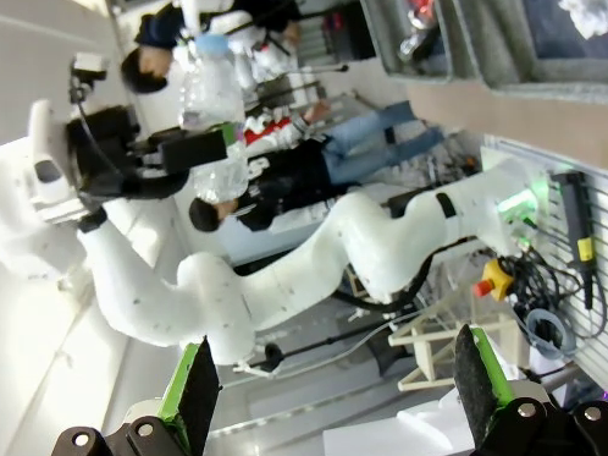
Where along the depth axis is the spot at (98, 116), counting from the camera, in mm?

About 379 millimeters

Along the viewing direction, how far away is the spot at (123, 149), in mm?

About 390 millimeters

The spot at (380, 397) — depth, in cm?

About 348.2 centimeters

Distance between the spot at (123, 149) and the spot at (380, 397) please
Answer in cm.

About 351.4 centimeters

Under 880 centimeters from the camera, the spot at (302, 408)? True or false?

True

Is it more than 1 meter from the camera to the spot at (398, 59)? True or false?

False

